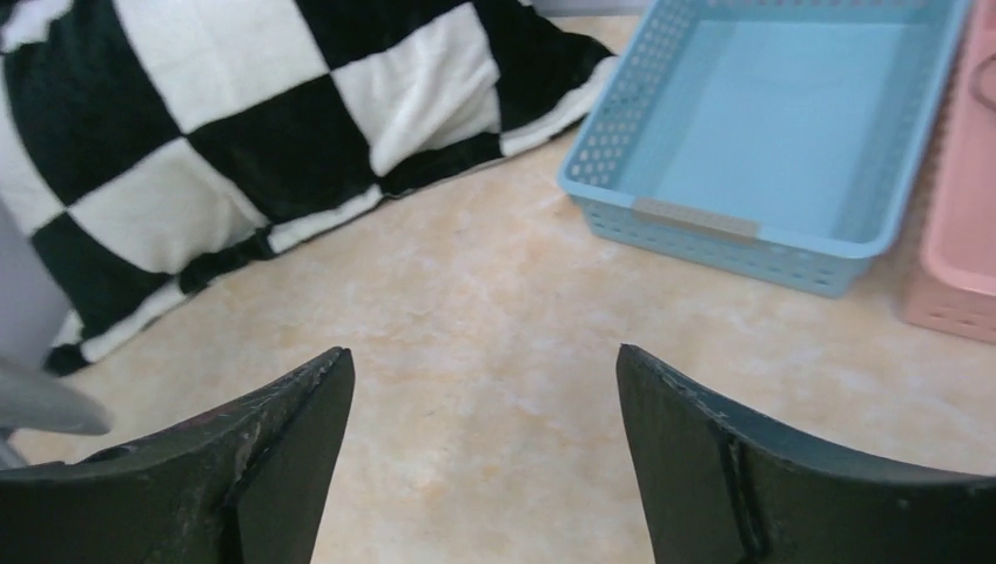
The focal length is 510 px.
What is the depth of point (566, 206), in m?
0.468
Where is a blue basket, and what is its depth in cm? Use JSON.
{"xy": [741, 165], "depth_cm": 41.9}
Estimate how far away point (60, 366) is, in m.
0.609
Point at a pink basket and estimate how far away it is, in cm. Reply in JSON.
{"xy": [953, 273], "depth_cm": 25.7}
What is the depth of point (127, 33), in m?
0.445
